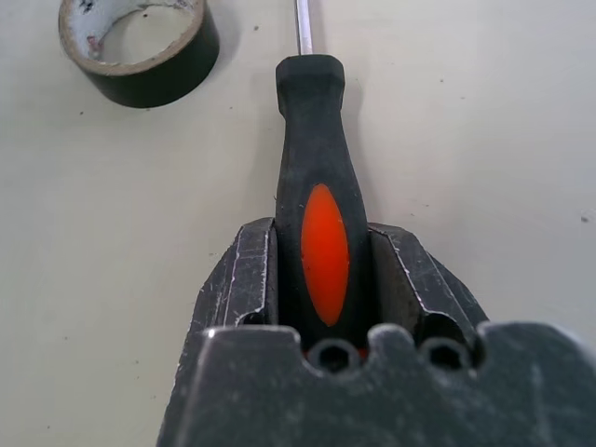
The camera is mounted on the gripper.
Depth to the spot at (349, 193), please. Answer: 8.9 cm.
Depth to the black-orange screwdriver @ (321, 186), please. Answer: 8.9 cm.
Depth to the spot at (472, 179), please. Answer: 11.0 cm.
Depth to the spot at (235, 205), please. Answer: 11.2 cm.
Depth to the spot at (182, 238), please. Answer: 11.0 cm.
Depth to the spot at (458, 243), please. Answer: 10.4 cm.
